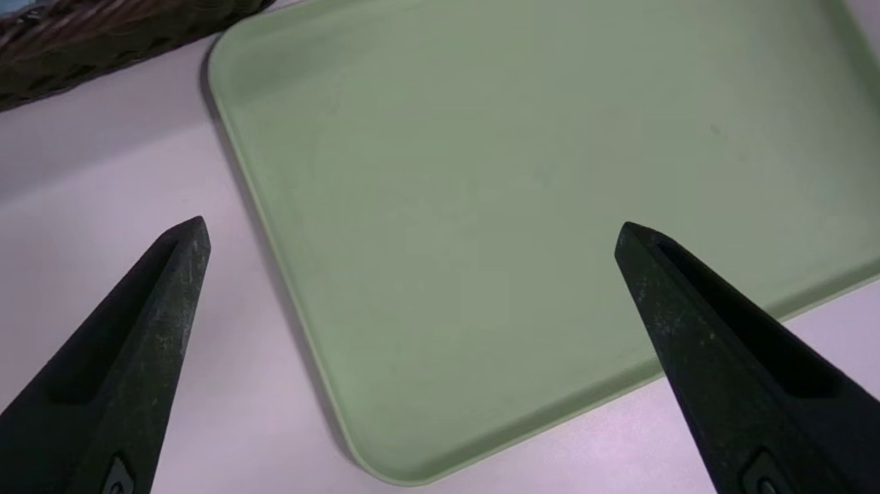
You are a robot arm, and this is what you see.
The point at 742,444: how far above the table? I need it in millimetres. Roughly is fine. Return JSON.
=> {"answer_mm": 218}
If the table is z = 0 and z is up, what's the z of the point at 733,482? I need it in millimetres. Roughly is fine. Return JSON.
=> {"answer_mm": 214}
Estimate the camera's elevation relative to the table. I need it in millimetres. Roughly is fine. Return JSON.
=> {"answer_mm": 300}
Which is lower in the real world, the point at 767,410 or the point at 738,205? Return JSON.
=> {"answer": "point at 738,205"}
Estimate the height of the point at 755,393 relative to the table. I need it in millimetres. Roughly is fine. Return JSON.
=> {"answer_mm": 223}
